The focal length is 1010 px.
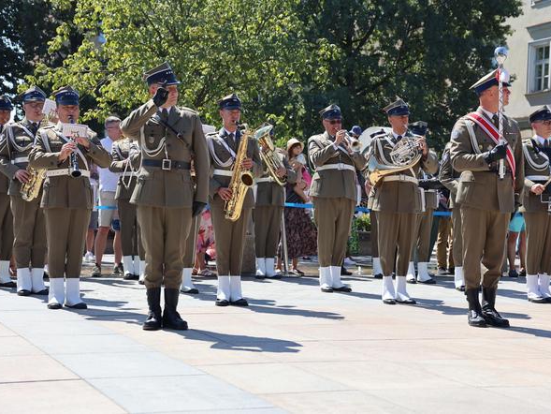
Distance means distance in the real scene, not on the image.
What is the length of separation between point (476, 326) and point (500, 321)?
0.80 feet

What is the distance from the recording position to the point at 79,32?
34685 mm

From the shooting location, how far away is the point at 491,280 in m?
9.85

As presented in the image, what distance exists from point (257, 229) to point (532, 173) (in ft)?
14.4

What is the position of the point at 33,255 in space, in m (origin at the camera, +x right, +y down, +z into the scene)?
(-2.79, 0.55, 11.70)

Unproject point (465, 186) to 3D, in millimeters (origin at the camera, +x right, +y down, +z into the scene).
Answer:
(1826, -193, 9734)

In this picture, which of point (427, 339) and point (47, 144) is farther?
point (47, 144)

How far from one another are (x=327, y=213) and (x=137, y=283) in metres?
2.81

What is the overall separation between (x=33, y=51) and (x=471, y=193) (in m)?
31.7

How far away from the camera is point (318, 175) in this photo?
43.0 ft

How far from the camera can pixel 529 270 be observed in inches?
482

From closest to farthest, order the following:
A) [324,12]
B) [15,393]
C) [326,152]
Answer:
[15,393] < [326,152] < [324,12]

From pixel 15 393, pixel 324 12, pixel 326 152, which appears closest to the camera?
pixel 15 393

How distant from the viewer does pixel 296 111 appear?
34.3 meters

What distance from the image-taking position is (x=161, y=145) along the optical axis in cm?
913

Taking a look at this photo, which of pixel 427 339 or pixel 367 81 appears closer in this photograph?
pixel 427 339

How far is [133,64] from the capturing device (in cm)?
2559

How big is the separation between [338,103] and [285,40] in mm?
7454

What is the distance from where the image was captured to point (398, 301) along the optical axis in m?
11.8

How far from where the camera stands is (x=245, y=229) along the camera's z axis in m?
11.2

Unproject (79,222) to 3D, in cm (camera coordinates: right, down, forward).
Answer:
(-202, 16, 1045)

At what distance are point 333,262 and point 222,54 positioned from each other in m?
13.1
